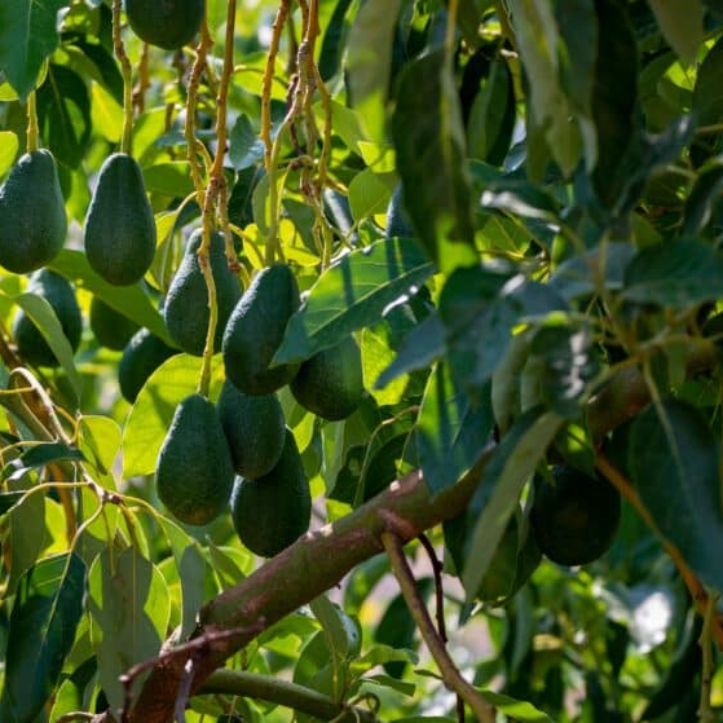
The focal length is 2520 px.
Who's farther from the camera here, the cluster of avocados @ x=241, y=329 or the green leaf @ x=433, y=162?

cluster of avocados

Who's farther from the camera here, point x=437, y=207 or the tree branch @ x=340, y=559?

tree branch @ x=340, y=559

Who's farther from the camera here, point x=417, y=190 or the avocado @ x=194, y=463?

avocado @ x=194, y=463

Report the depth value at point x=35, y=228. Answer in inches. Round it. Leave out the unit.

86

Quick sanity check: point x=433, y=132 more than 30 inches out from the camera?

Yes.

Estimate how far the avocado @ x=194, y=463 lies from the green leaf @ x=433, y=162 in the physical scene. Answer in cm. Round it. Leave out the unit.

54

